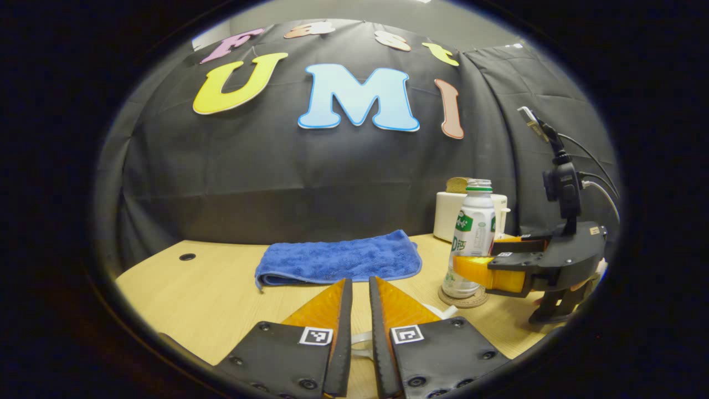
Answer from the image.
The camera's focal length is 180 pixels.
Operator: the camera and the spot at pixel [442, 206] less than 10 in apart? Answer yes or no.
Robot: No
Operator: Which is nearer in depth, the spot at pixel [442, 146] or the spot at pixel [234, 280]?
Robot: The spot at pixel [234, 280]
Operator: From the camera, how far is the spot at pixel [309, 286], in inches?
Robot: 11.4 in
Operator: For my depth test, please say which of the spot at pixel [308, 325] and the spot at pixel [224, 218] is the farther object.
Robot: The spot at pixel [224, 218]
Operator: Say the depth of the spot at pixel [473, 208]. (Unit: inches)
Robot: 7.5 in
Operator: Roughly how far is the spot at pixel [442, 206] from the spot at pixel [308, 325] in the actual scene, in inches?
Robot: 20.8 in
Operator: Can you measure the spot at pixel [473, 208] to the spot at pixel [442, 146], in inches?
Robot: 17.3 in
